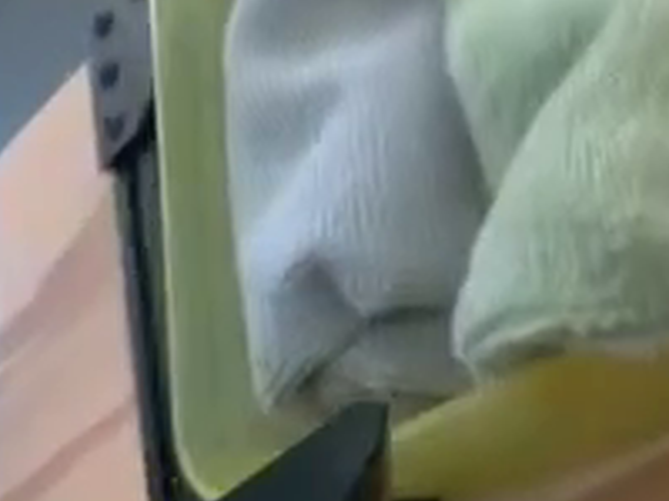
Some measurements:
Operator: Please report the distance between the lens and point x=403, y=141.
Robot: 16.7 centimeters
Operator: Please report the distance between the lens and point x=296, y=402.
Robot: 18.3 centimeters
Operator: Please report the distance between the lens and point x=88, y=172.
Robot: 38.2 centimeters
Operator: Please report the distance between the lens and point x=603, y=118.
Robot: 13.0 centimeters
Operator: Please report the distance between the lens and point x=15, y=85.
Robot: 250.2 centimeters
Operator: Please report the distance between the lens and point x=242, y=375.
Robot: 20.5 centimeters
